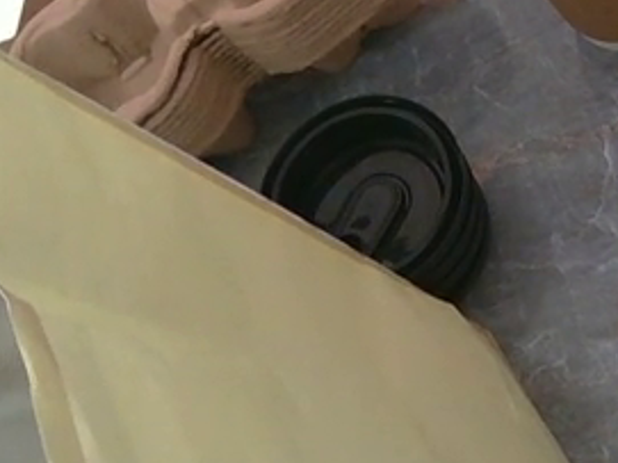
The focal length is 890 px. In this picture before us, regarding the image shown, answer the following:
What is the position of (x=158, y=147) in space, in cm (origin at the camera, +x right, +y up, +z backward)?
(-3.3, 1.9, -20.7)

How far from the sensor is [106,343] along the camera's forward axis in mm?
142

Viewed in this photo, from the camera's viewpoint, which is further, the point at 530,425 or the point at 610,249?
the point at 610,249

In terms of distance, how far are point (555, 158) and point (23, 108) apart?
0.887 ft

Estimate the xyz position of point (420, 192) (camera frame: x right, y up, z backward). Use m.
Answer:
(0.047, 0.016, -0.373)

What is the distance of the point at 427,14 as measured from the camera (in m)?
0.448

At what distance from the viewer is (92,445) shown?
12.3cm

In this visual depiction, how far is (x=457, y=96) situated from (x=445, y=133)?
76 mm

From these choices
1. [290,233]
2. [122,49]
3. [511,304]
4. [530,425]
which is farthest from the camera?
[122,49]

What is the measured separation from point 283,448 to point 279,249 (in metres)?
0.076

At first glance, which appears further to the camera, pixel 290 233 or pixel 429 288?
pixel 429 288

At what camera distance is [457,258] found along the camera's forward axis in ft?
1.160

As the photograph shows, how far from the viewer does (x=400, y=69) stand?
446 mm

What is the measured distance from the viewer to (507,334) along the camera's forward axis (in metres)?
0.371

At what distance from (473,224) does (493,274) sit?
0.037 metres

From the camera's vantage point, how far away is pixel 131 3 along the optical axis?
460mm

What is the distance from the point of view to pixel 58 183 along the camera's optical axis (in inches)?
6.37

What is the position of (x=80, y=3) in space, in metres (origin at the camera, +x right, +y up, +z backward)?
(-0.109, 0.110, -0.457)

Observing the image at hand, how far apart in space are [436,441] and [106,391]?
12.3 cm

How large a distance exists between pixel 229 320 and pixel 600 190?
23.7cm

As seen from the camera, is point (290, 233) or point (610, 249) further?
point (610, 249)

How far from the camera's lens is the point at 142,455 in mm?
130

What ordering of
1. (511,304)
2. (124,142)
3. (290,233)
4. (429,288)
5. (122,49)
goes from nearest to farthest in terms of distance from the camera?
(124,142) → (290,233) → (429,288) → (511,304) → (122,49)
